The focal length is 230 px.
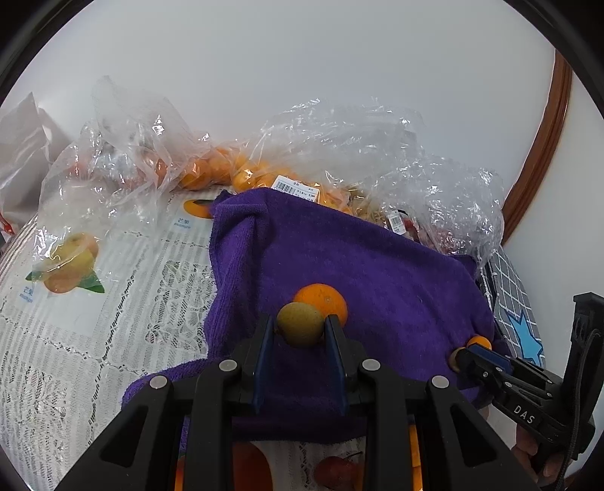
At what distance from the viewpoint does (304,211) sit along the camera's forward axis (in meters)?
0.246

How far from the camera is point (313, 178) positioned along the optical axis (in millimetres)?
299

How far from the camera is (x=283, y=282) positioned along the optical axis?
7.68 inches

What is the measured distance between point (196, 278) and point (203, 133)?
0.201 metres

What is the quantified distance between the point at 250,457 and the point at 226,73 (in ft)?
1.390

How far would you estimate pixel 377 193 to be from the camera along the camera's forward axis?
0.324 m

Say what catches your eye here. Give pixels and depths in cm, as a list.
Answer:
- small yellow-green fruit (299, 324): 11.6 cm
- orange (324, 298): 15.7 cm
- purple towel (359, 264): 25.4 cm

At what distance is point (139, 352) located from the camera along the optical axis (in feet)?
0.360

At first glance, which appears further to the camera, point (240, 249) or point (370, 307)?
point (370, 307)

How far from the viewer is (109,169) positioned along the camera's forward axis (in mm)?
153

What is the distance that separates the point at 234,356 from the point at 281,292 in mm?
104

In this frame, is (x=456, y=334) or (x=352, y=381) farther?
(x=456, y=334)

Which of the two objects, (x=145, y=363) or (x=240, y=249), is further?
(x=240, y=249)

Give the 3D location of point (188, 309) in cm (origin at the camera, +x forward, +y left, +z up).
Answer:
(14.7, 7.7, -3.3)

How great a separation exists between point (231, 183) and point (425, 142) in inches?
14.48

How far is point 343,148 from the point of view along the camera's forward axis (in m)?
0.314

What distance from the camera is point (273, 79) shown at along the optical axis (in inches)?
10.50

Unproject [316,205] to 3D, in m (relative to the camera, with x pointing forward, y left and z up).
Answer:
(0.251, -0.020, 0.063)
